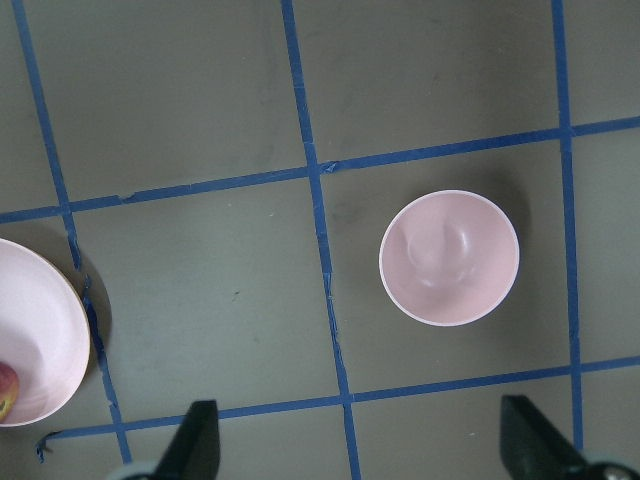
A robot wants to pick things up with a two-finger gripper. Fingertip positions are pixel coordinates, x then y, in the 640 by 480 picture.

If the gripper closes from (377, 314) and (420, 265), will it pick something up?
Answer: Yes

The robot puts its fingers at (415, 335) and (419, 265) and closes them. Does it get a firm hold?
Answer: Yes

